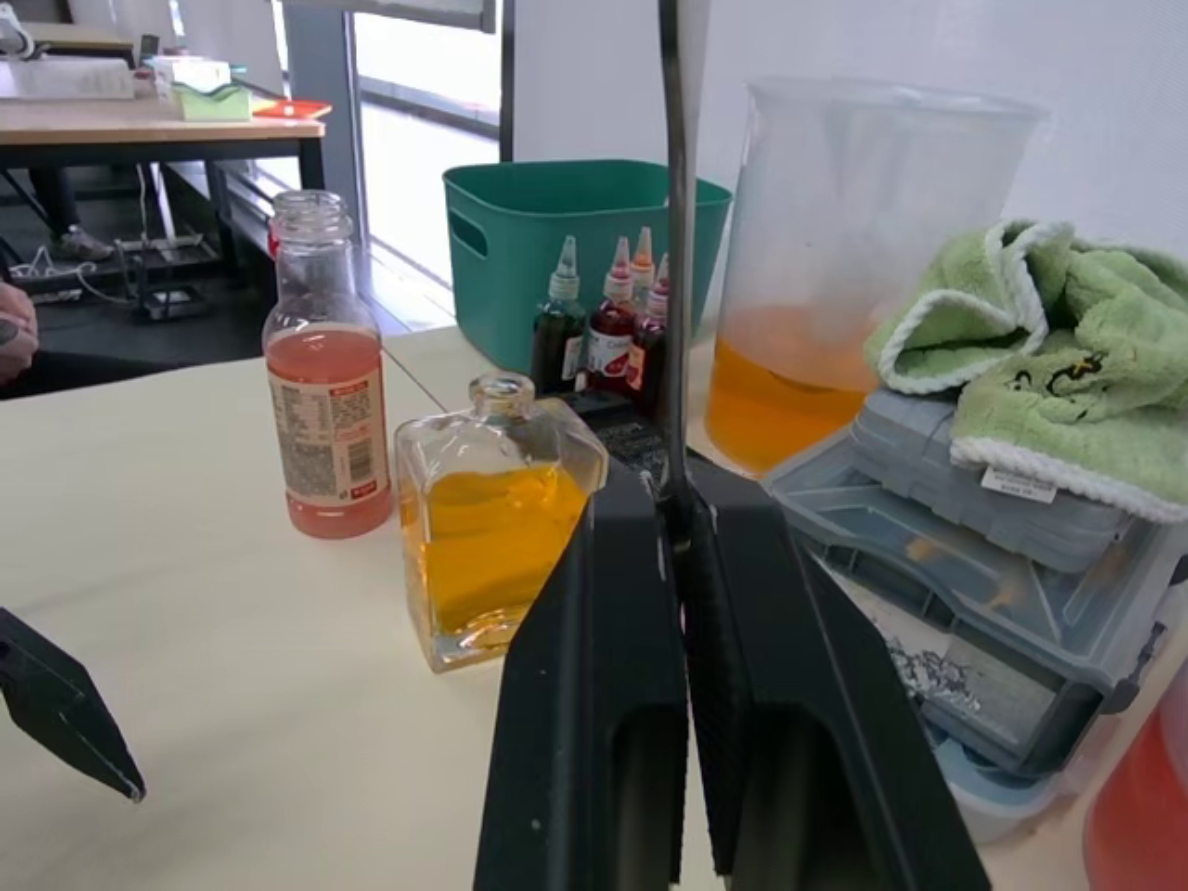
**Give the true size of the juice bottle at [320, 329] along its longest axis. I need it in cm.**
19 cm, roughly.

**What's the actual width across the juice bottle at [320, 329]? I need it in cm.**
Looks like 6 cm.

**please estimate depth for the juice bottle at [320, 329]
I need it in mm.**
About 381 mm from the camera.

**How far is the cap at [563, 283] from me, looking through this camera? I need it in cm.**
Approximately 53 cm.

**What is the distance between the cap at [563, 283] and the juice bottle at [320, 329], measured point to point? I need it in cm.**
20 cm or so.

